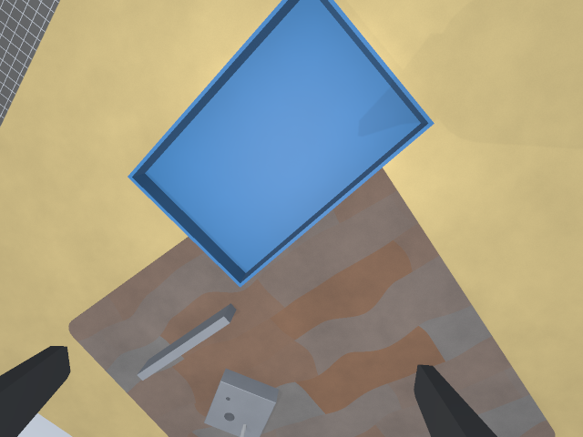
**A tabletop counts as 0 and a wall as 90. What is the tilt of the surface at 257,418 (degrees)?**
0

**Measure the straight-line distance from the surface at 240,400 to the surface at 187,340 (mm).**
88

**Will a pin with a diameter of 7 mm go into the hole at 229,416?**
yes

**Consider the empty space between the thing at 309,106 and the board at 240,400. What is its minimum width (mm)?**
117

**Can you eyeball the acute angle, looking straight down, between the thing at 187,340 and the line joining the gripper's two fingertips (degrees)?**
41

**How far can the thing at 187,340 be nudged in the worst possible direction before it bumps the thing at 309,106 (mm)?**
36

